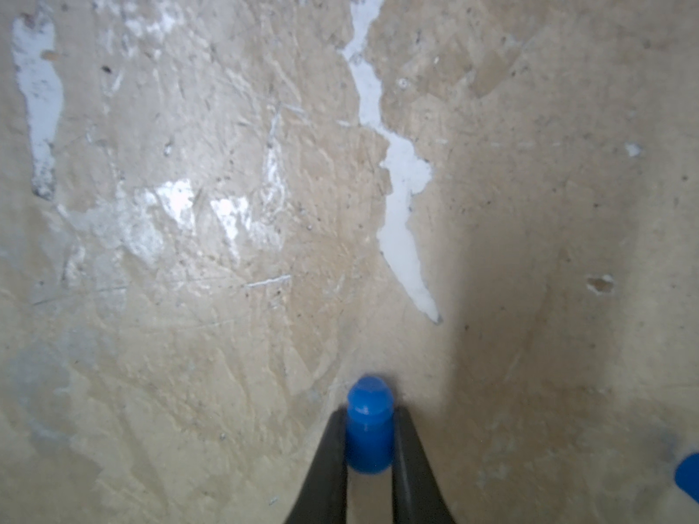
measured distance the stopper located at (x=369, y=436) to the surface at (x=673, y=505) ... 0.127 m
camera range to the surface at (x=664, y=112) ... 0.078 m
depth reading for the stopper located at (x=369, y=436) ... 0.085 m
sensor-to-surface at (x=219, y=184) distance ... 0.082 m
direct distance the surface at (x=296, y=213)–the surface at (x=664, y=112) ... 0.108 m
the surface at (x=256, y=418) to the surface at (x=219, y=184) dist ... 0.069 m
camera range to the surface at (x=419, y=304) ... 0.090 m
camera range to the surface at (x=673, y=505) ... 0.107 m
